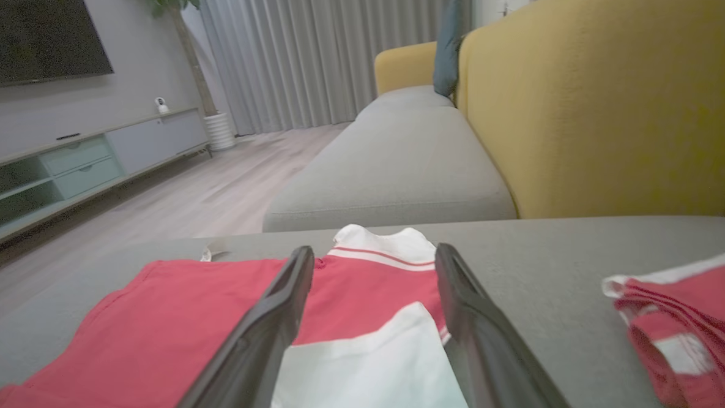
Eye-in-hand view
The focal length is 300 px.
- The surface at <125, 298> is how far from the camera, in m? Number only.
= 0.359
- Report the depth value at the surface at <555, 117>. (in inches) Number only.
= 18.2
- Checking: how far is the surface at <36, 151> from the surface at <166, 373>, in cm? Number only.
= 225.1
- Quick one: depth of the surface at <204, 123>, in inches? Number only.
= 120.3
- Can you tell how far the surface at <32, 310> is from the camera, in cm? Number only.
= 40.8
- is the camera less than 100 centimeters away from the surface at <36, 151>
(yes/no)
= no
